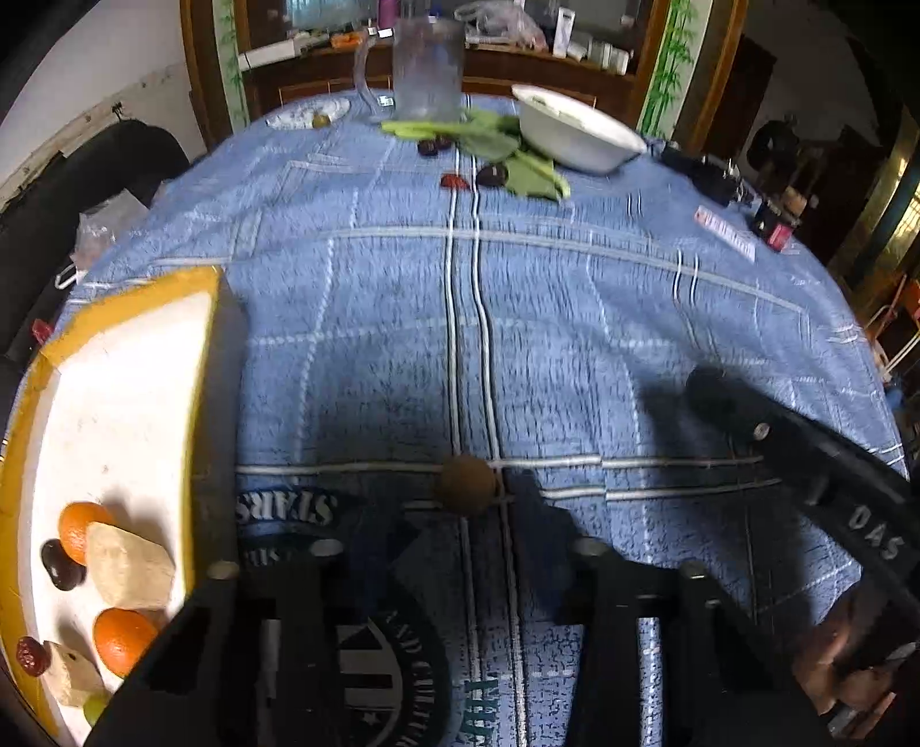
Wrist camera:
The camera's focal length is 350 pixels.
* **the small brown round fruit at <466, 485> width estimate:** 2.2 cm
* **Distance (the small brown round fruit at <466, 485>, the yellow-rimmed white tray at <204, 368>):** 10.8 cm
